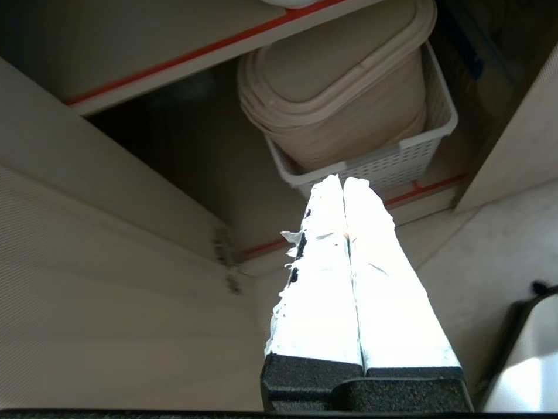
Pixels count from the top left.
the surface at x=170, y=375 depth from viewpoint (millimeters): 372
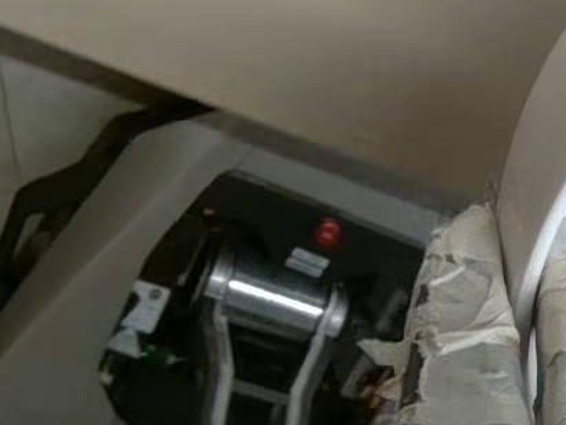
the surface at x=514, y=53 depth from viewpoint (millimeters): 206
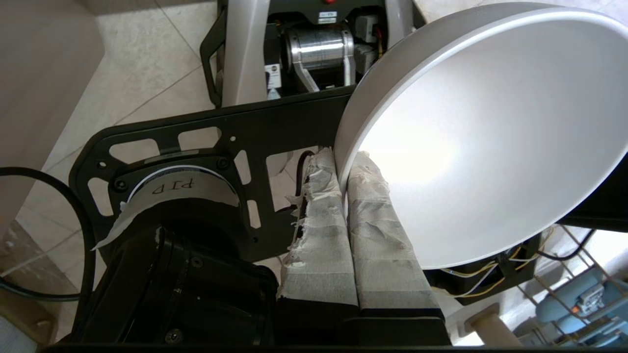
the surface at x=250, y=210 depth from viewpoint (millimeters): 316
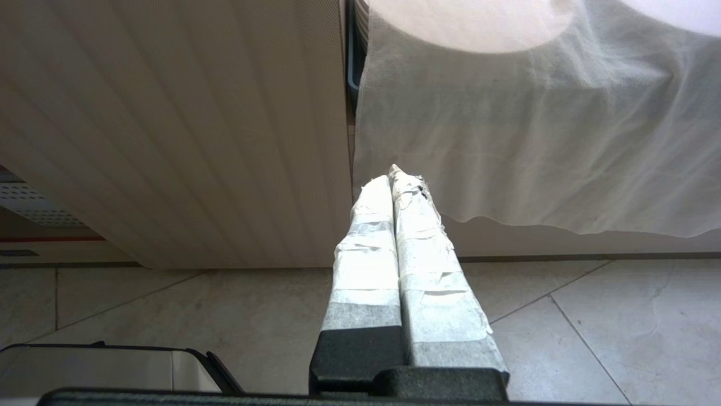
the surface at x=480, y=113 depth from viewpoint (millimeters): 367
